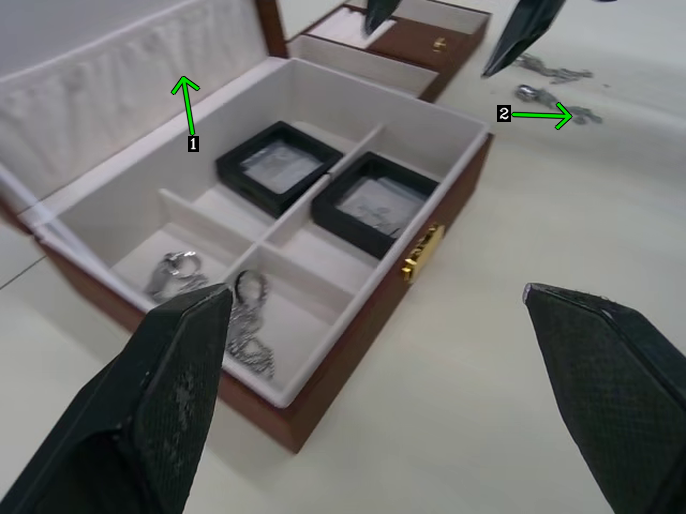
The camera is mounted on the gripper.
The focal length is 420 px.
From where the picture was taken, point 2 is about 38.0cm away.
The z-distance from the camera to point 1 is 28.7cm.
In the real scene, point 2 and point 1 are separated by 32.8cm, point to point.
